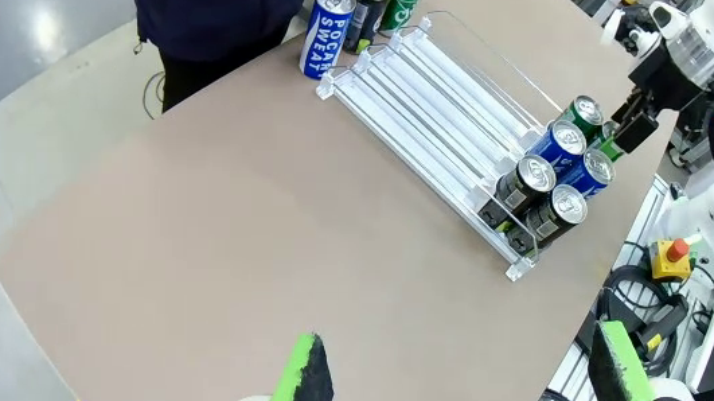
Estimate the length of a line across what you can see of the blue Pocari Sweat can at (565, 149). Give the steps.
Actual span ≈ 5.3 cm
Endpoints: (545, 134), (578, 159)
Span in the image = sqrt((578 - 545)^2 + (159 - 134)^2) = 41 px
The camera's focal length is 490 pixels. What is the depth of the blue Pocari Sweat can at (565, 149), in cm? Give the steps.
Distance from the camera = focal length * actual span / span in the image = 490 * 5.3 / 41 = 63.3 cm
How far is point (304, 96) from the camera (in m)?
0.651
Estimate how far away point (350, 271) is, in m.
0.564
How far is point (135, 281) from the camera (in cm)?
46.2
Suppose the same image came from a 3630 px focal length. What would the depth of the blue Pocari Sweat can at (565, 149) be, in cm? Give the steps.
Distance from the camera = focal length * actual span / span in the image = 3630 * 5.3 / 41 = 469.2 cm
